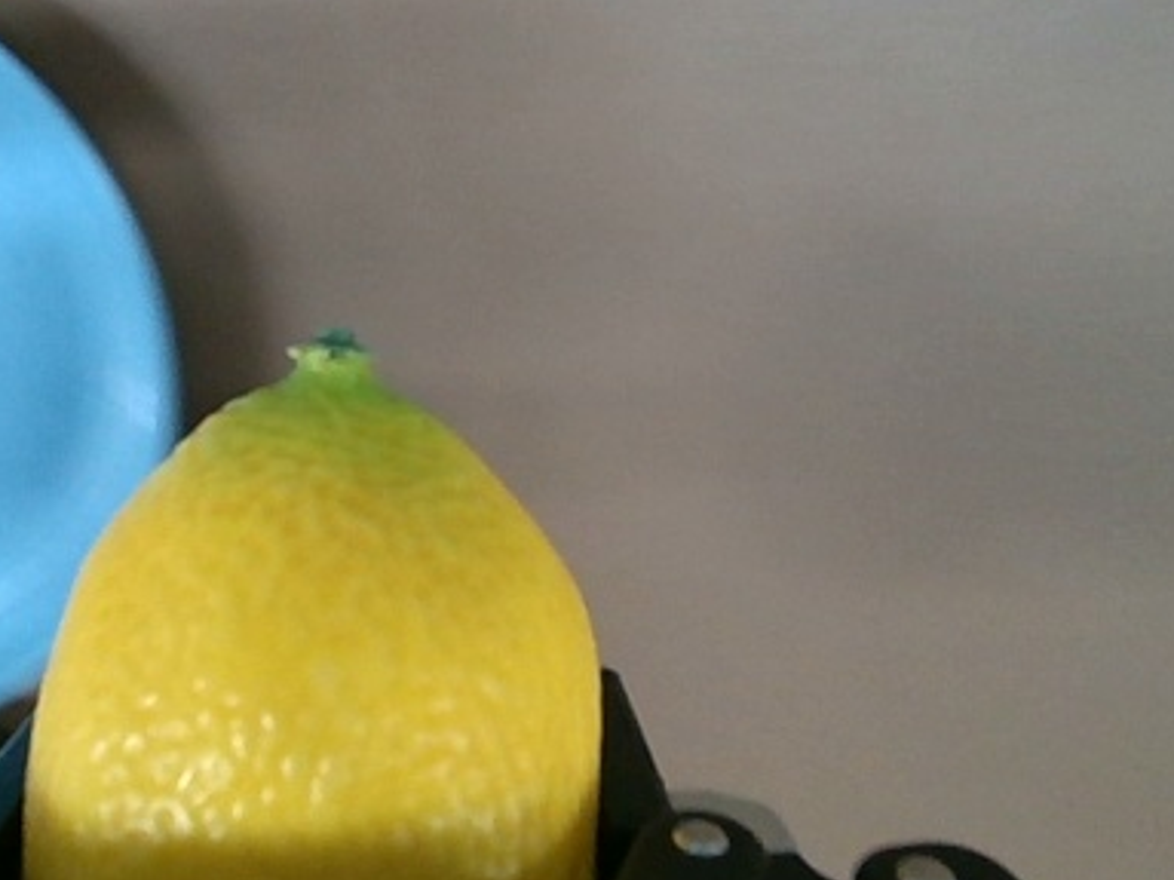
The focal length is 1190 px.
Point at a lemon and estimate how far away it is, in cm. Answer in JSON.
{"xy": [317, 755], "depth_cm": 10.4}
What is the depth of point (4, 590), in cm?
29.5
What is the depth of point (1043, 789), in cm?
29.1
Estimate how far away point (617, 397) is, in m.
0.278
